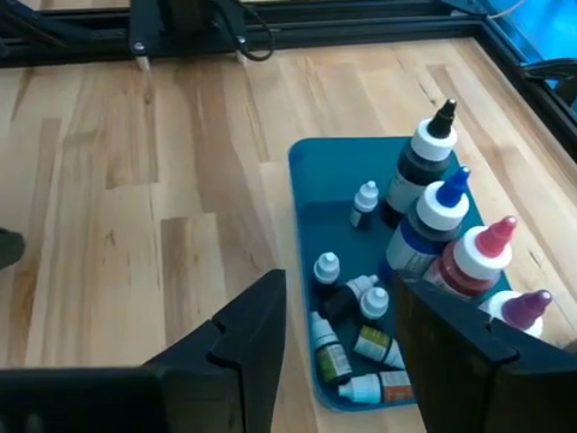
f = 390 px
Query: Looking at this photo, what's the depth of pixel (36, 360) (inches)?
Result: 10.1in
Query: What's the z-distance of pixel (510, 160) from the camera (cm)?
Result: 37.8cm
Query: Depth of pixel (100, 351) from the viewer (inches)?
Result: 10.3in
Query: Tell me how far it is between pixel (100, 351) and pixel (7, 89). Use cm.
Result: 29.6cm
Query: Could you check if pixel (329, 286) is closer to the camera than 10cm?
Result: no
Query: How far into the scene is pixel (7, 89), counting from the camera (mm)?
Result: 396mm
